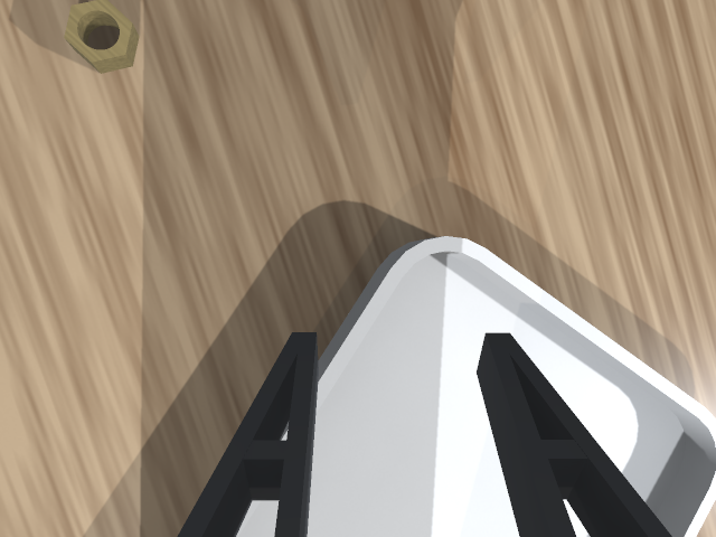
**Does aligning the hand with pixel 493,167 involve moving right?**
yep

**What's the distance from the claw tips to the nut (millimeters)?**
approx. 128 millimeters

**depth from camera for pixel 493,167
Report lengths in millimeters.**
approx. 169 millimeters

